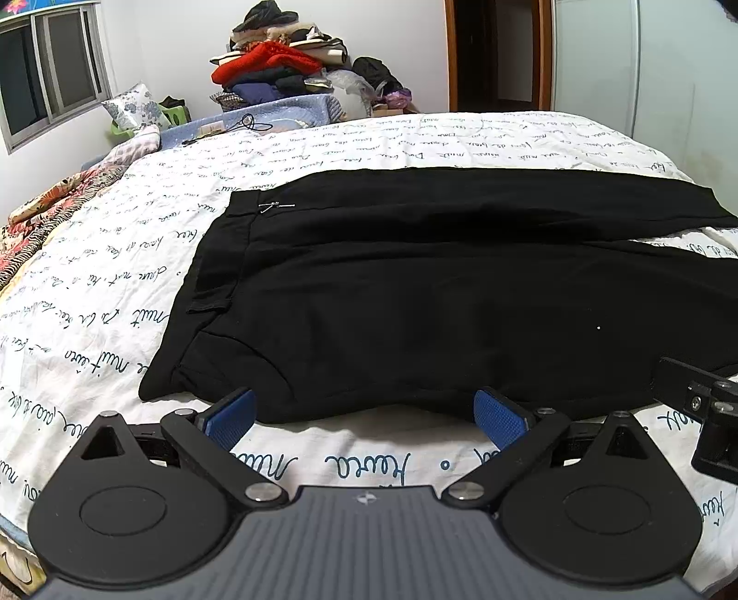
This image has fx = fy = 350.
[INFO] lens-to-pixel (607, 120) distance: 37 in
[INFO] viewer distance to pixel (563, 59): 46 in
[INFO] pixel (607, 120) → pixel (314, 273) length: 53 in
